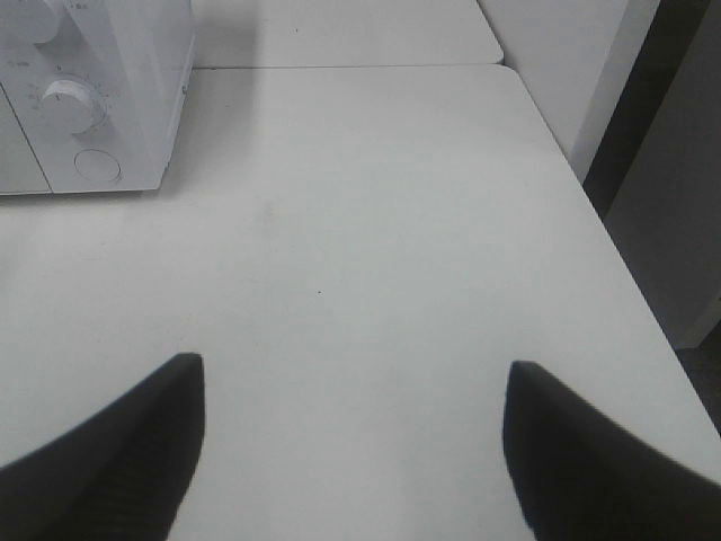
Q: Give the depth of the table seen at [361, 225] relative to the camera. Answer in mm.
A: 492
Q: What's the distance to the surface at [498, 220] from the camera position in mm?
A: 502
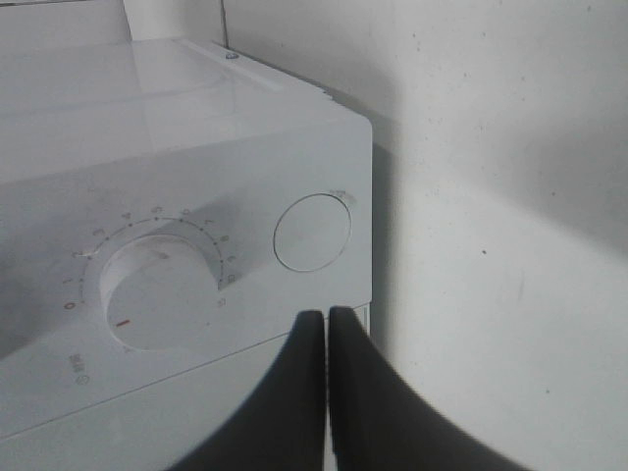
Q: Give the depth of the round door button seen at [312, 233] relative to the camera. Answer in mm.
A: 193
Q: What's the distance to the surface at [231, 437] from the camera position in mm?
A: 66
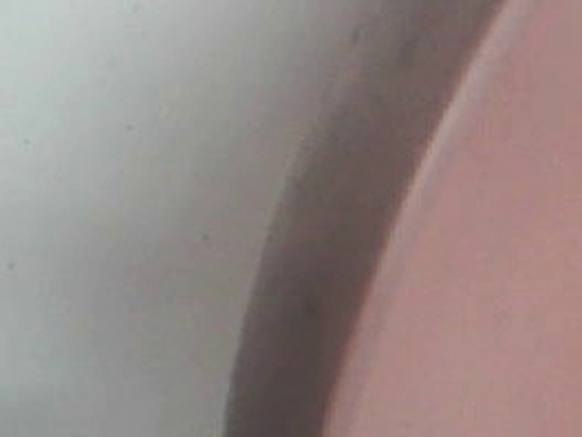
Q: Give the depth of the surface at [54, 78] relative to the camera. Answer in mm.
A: 168
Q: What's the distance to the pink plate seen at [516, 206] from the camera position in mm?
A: 137
